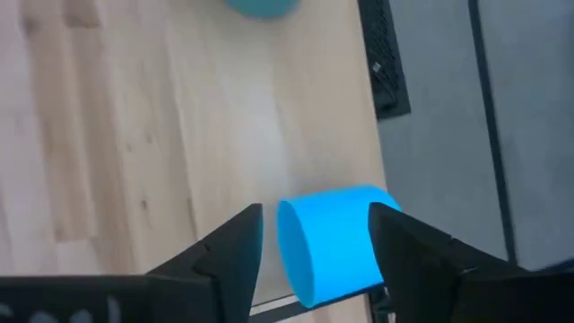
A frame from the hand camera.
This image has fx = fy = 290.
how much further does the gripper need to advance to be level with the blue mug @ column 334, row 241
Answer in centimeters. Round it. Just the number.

8

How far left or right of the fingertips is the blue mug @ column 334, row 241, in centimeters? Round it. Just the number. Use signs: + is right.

2

